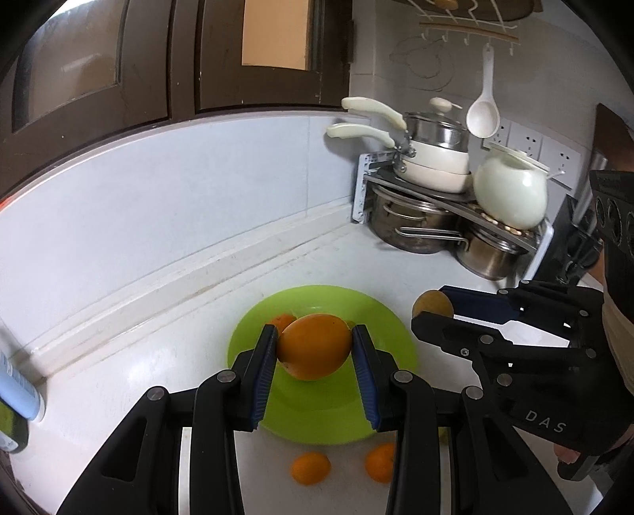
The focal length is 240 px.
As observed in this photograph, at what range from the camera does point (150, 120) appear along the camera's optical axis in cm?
24.0

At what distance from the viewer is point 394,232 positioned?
1.523ft

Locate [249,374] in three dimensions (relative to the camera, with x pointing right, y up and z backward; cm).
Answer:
(-2.4, -3.8, -8.0)

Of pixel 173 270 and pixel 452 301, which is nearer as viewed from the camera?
pixel 452 301

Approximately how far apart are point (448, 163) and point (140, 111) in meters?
0.52

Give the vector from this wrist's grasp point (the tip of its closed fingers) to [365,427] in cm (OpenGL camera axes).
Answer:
(4.9, -11.7, -6.4)

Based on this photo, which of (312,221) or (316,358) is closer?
(316,358)

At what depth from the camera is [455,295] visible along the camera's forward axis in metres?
0.14

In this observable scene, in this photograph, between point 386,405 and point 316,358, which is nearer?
point 386,405

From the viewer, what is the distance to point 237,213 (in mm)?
362

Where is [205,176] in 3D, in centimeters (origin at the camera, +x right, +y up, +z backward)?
(-15.0, 12.8, -29.5)

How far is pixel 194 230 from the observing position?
321 millimetres

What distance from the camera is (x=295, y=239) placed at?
18.18 inches

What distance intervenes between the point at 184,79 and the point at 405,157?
41.6 cm

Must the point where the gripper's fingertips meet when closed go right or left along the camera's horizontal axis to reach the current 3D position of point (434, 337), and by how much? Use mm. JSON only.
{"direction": "right", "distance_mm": 67}

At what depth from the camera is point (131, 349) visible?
0.26 metres

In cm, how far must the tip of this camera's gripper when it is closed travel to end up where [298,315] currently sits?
19.5

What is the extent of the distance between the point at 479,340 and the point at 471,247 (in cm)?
40.2

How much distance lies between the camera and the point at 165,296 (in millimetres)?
312

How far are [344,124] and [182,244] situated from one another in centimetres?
33.1

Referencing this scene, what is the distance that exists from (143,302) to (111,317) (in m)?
0.06

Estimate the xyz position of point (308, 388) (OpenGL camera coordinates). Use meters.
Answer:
(-0.006, -0.129, -0.240)

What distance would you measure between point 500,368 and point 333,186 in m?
0.47

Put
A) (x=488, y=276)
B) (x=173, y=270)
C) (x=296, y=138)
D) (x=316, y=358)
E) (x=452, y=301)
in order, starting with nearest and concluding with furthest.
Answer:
(x=316, y=358)
(x=452, y=301)
(x=173, y=270)
(x=296, y=138)
(x=488, y=276)

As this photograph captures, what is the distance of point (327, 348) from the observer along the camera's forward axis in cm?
10.6

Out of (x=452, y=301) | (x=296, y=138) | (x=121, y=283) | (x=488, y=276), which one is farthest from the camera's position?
(x=488, y=276)

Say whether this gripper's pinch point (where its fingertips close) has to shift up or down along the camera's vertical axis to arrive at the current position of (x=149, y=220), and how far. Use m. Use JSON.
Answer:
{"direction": "up", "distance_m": 0.099}
